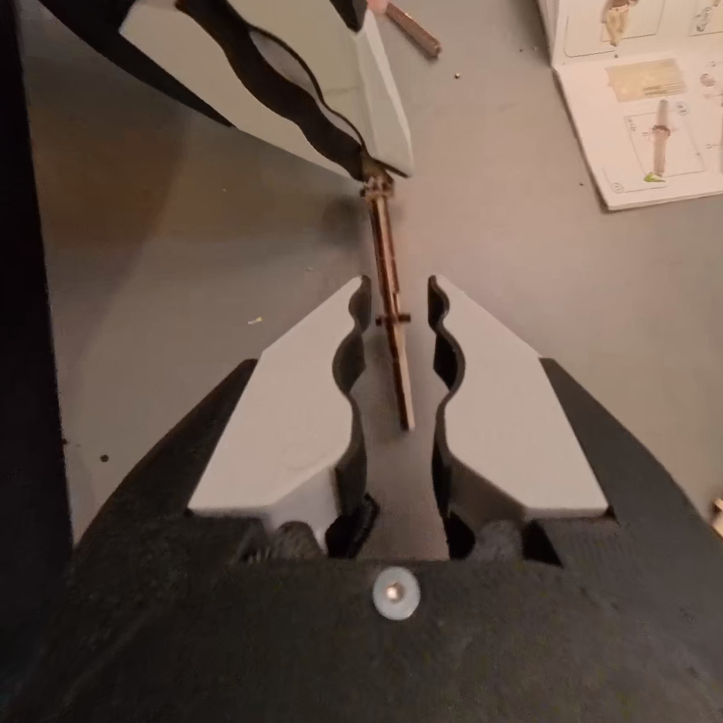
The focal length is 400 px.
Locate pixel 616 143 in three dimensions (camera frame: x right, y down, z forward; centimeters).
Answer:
(13.1, -11.3, 18.0)

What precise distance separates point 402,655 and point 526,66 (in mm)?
253

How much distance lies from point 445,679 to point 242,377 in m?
0.065

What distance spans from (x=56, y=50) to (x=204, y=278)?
0.466 ft

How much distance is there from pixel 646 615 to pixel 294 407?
0.064 m

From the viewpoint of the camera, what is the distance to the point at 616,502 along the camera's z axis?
0.207ft

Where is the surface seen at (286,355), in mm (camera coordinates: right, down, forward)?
(-17, -3, 97)

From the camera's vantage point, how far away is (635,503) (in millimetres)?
63

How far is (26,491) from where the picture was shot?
169 millimetres

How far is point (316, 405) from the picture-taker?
3.31 inches

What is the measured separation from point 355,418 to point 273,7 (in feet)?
0.371

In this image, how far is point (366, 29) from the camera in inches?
4.17

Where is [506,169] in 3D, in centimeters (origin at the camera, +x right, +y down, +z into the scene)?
(7.3, -9.7, 18.1)

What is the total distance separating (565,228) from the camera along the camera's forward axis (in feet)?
0.578

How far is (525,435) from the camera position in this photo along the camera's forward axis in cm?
7.4

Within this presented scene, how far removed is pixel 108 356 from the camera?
17.4 centimetres

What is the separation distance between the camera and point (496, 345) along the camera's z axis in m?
0.096
